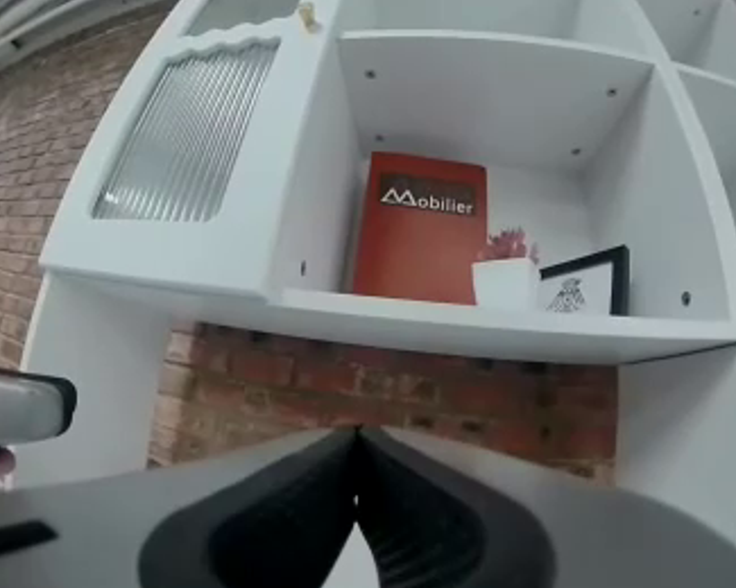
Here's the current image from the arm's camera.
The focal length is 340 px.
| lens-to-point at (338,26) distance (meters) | 0.346 |
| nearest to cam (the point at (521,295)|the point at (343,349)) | point at (521,295) |
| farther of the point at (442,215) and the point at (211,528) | point at (442,215) |
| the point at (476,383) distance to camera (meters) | 0.524 |
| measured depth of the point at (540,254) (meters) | 0.496 |
